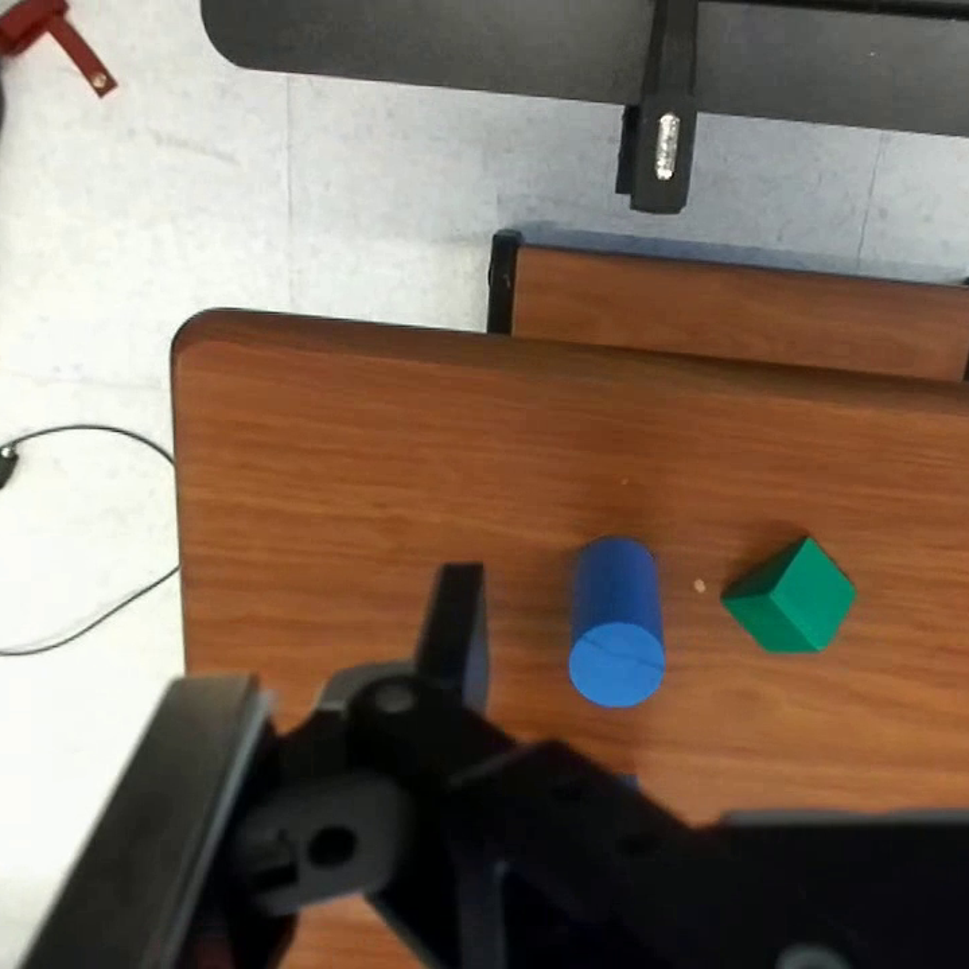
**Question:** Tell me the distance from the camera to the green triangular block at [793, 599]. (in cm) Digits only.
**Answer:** 33.4

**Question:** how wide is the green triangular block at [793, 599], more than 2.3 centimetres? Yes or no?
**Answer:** Yes

